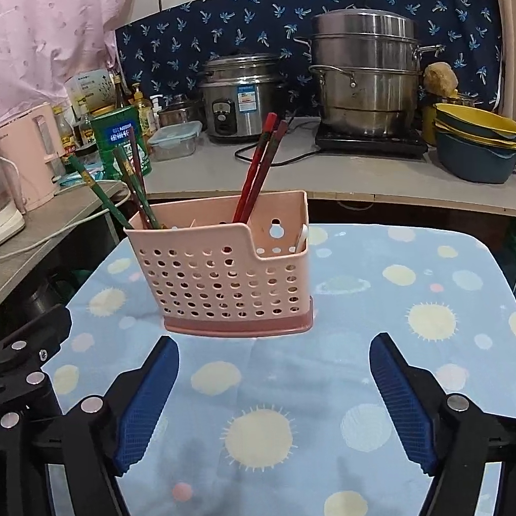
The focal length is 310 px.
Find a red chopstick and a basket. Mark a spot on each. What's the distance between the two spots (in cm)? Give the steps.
Red chopstick: at (270, 120), depth ≈ 29.1 cm
Basket: at (217, 275), depth ≈ 31.0 cm
Difference in the image plane ≈ 16.4 cm
Depth difference = 31.0 − 29.1 = 1.9 cm
Straight-line distance = √(difference in the image plane² + depth difference²) = √(16.4² + 1.9²) = 16.5 cm
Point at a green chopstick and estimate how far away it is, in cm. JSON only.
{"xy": [74, 162], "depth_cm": 23.7}
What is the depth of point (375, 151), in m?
0.708
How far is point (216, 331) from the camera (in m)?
0.358
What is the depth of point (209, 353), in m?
0.338
